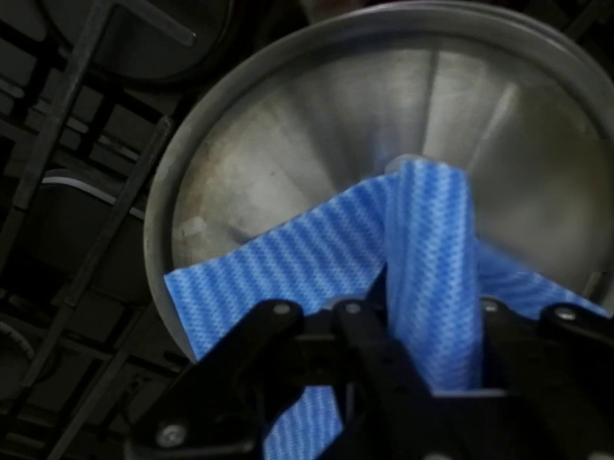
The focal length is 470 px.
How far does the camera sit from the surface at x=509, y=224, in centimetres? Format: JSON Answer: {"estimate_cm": 18.5}
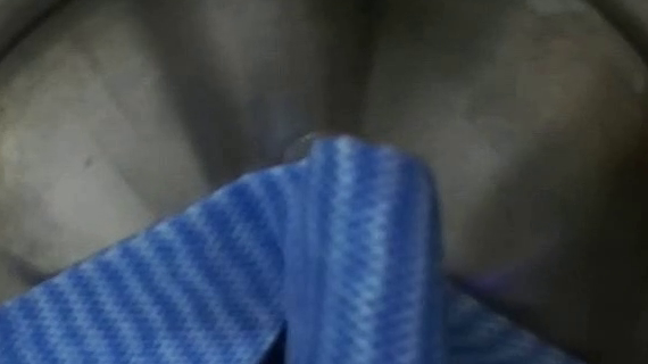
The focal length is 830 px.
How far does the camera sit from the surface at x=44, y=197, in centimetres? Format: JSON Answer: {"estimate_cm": 18.1}
